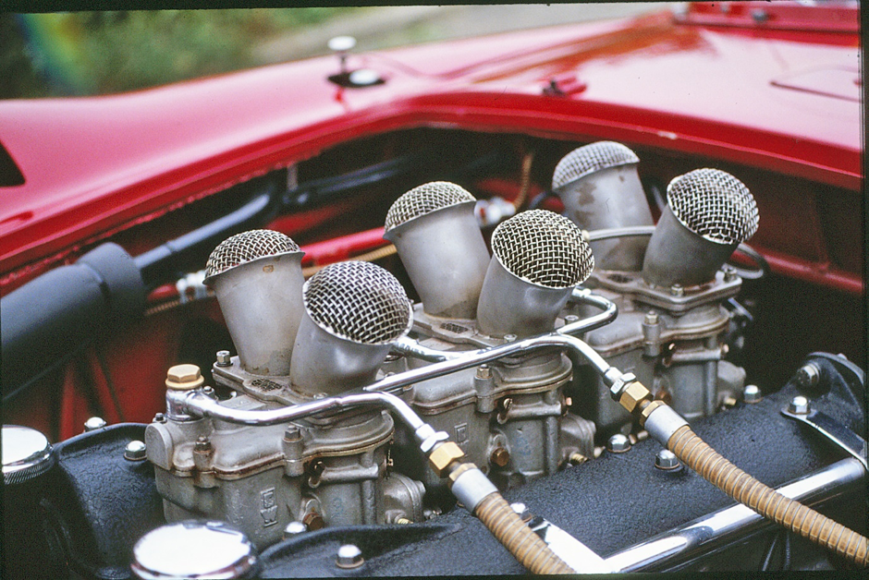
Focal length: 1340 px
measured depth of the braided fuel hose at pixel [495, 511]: 0.95 metres
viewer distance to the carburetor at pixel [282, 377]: 1.09 metres
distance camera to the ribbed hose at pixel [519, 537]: 0.94 metres
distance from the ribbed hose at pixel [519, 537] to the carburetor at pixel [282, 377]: 0.26 metres
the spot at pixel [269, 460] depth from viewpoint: 1.01 metres
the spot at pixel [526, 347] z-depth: 1.11 metres
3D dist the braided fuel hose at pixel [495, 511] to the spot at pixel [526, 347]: 0.19 metres
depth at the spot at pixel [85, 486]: 1.07 metres
